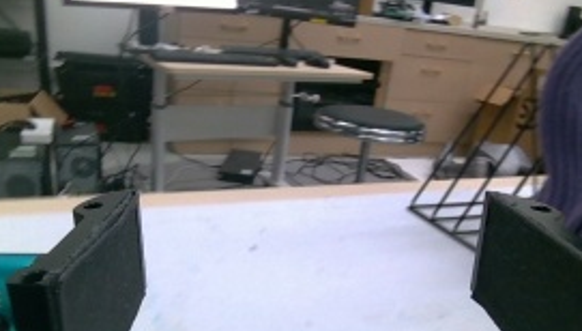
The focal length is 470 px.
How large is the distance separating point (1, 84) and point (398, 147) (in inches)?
100.41

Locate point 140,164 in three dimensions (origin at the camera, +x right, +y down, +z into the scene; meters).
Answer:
(-0.820, -0.005, 2.500)

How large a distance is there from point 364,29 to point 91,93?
161.8 centimetres

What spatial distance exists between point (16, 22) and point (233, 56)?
1874 millimetres

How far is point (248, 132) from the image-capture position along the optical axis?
212.8 centimetres

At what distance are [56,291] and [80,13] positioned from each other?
313.6cm

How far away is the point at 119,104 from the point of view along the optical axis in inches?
105.08

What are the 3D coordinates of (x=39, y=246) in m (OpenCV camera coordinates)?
(-0.191, 0.061, 0.339)

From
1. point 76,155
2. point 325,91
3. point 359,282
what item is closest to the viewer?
point 359,282

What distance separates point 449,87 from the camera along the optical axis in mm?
3162

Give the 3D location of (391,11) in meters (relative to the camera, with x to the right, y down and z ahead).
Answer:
(0.619, -0.946, 2.984)

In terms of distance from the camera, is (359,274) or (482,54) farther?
(482,54)

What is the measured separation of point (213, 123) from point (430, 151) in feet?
5.93

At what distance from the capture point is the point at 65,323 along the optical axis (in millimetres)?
64

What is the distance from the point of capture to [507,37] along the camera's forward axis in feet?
10.54

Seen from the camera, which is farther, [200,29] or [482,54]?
[482,54]

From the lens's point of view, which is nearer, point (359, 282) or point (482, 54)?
point (359, 282)

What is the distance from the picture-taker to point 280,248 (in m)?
0.38

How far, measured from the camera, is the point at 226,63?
157.9 cm

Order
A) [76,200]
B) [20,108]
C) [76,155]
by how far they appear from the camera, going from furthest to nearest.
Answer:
[20,108], [76,155], [76,200]

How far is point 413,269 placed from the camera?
0.38 m

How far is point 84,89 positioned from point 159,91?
1073 mm

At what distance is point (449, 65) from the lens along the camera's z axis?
10.205 feet
